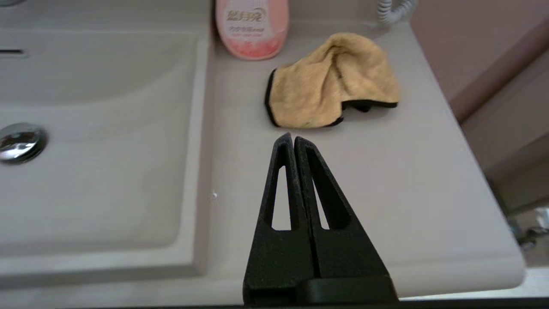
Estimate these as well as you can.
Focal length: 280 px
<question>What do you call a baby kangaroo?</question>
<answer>A joey</answer>
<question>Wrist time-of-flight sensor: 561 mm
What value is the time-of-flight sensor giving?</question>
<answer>561 mm</answer>
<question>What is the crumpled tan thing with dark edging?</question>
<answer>It is a cloth, like a small towel or rag.</answer>
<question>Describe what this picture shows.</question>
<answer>A black gripper points over a white counter beside a sink, with a tan cloth and part of a pink bottle near the back.</answer>
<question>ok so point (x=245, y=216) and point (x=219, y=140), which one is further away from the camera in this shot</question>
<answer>point (x=219, y=140)</answer>
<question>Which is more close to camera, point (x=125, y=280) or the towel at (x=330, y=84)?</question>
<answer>point (x=125, y=280)</answer>
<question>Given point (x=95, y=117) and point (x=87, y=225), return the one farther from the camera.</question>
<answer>point (x=95, y=117)</answer>
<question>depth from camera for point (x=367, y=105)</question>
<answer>37.9 centimeters</answer>
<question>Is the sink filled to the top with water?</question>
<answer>No, the sink is not full of water.</answer>
